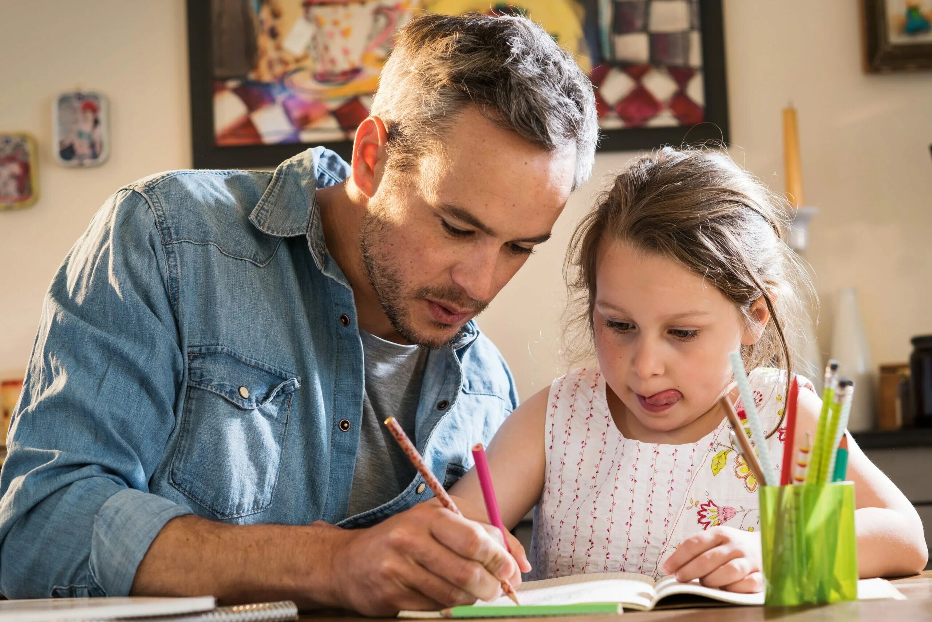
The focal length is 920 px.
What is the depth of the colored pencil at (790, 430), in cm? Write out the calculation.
Opposite edges: (793, 377), (785, 484)
True size across the line of sight ≈ 9.2 cm
Size in pixels = √((793 − 785)² + (484 − 377)²) = 107 px
Distance from the camera = focal length × true size ÷ size in pixels = 920 × 9.2 ÷ 107 = 79.1 cm
